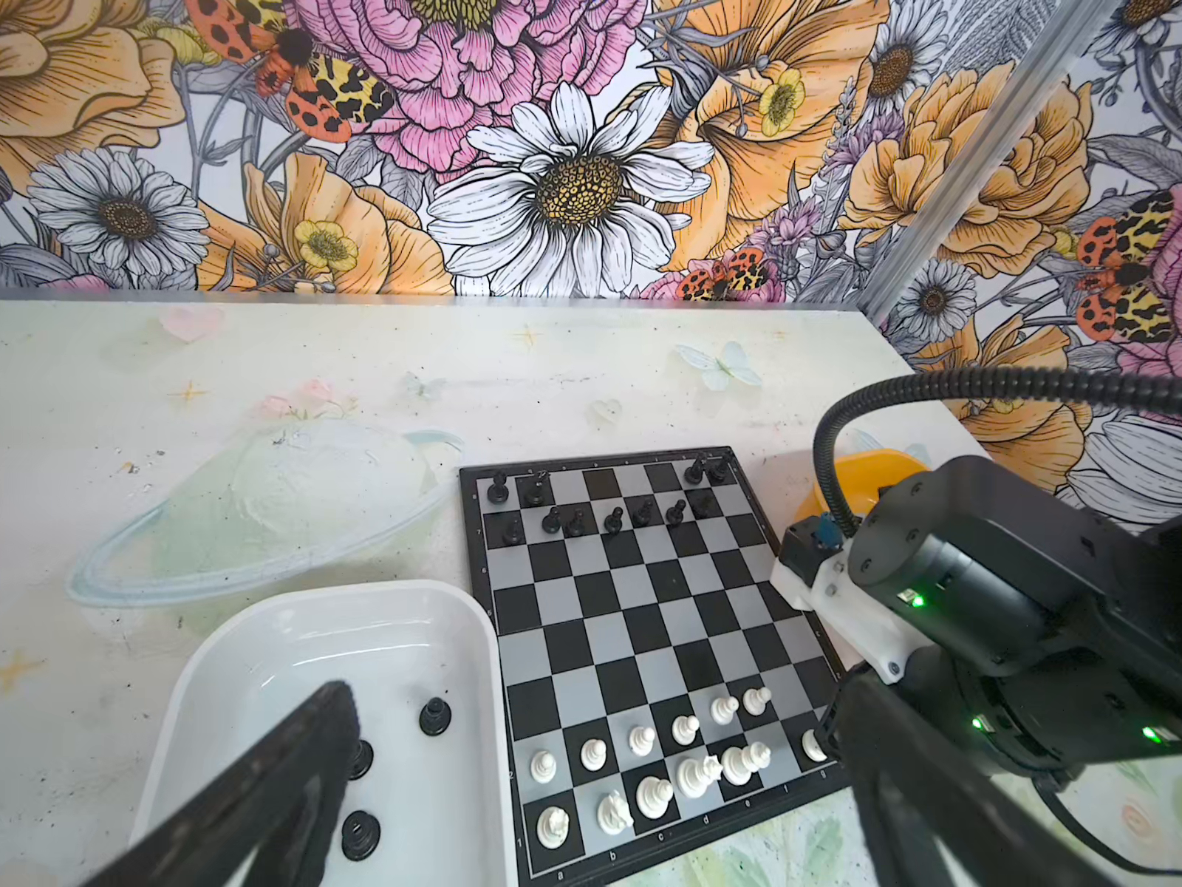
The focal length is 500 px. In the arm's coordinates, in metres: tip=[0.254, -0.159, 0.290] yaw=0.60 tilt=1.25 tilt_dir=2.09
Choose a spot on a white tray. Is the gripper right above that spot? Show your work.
White tray: at (405, 639)
Where the gripper would land: (495, 861)
Error right in the image: about -0.073 m
Error up in the image: about 0.115 m
Image right, in the arm's axes = (cos(yaw), sin(yaw)) = (cos(0.60), sin(0.60)) = (0.825, 0.565)
Image up, in the arm's axes = (-sin(yaw), cos(yaw)) = (-0.565, 0.825)
Move = error right * image right + error up * image up = -0.073 * (0.825, 0.565) + 0.115 * (-0.565, 0.825) = (-0.125, 0.054) m
New position = tip + move = (0.254, -0.159) + (-0.125, 0.054) = (0.129, -0.105) m
Distance to move = sqrt((-0.125)^2 + 0.054^2) = 0.136 m
Lined up (within 0.02 m)? 0.136 >= 0.02, so no
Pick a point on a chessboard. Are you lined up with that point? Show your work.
Chessboard: at (642, 620)
Where the gripper would land: (495, 861)
Error right in the image: about 0.098 m
Error up in the image: about 0.141 m
Image right, in the arm's axes = (cos(yaw), sin(yaw)) = (cos(0.60), sin(0.60)) = (0.825, 0.565)
Image up, in the arm's axes = (-sin(yaw), cos(yaw)) = (-0.565, 0.825)
Move = error right * image right + error up * image up = 0.098 * (0.825, 0.565) + 0.141 * (-0.565, 0.825) = (0.001, 0.172) m
New position = tip + move = (0.254, -0.159) + (0.001, 0.172) = (0.255, 0.013) m
Distance to move = sqrt(0.001^2 + 0.172^2) = 0.172 m
Lined up (within 0.02 m)? 0.172 >= 0.02, so no
